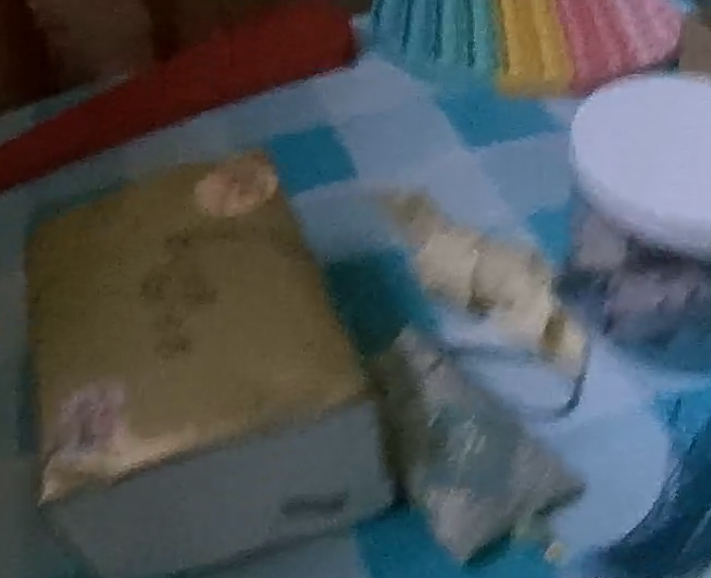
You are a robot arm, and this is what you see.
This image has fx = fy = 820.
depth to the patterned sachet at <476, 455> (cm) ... 23.3
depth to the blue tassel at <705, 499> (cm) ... 23.1
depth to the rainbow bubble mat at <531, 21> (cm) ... 47.0
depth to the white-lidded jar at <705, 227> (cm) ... 22.8
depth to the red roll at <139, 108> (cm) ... 43.3
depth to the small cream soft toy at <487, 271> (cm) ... 29.4
